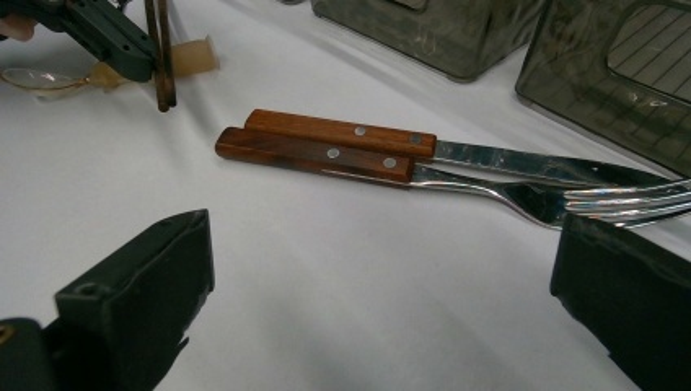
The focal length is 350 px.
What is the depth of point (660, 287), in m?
0.061
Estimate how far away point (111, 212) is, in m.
0.164
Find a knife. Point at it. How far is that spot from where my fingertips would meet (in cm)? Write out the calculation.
Where the fingertips would meet: pixel (372, 223), depth: about 11.2 cm
Knife: pixel (343, 129), depth: about 17.2 cm
Forward = object depth - fingertip depth = 17.2 - 11.2 = 6.0 cm
Right of the fingertips: about -1.0 cm
Down from the fingertips: about -4.1 cm
Straight-line distance = sqrt(forward^2 + right^2 + down^2) = sqrt(6.0^2 + (-1.0)^2 + (-4.1)^2) = 7.3 cm
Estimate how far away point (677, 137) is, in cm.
14.7
